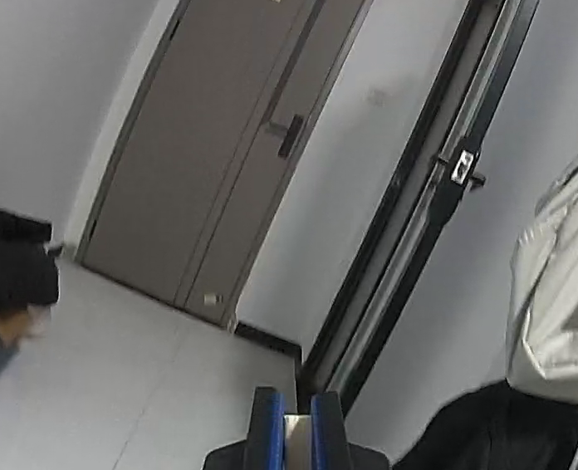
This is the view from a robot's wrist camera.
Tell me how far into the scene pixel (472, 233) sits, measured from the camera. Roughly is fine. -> ~41 in
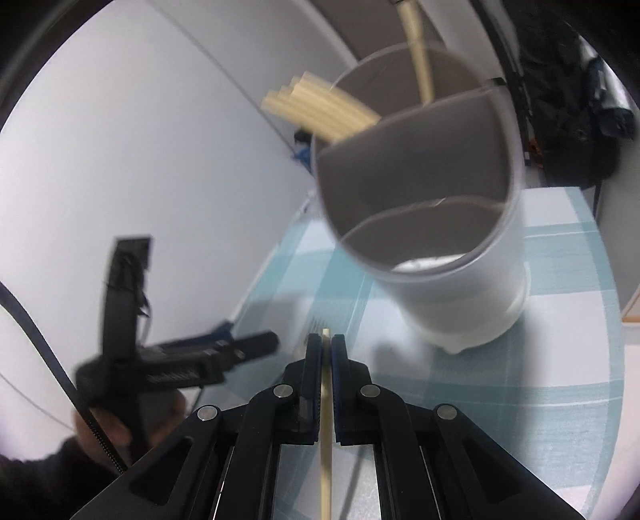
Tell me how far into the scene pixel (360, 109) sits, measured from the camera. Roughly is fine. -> ~5 in
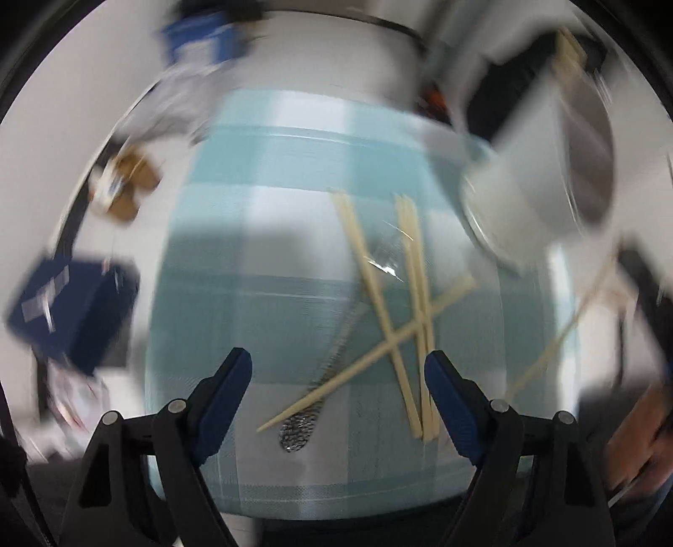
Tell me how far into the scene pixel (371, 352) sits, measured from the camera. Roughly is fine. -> ~7 in
